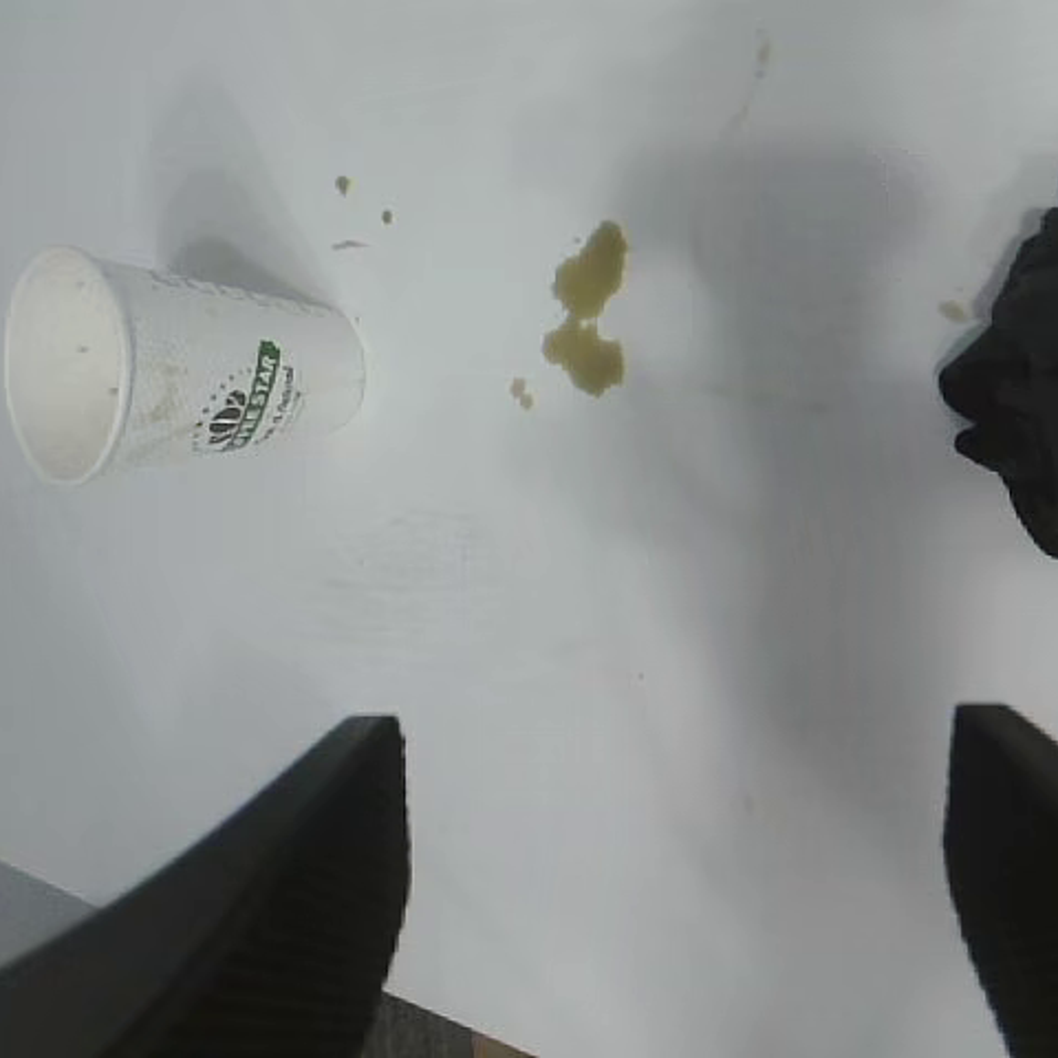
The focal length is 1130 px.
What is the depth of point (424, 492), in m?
0.467
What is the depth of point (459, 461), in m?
0.455
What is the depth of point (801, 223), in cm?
36.3
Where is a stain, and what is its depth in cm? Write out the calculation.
Pixel: (589, 276)
Edge pixels: (582, 388), (587, 238)
Size in the image = sqrt((587 - 582)^2 + (388 - 238)^2) = 150 px
Physical size: about 5.5 cm
Depth = focal length * physical size / size in the image = 1130 * 5.5 / 150 = 41.4 cm
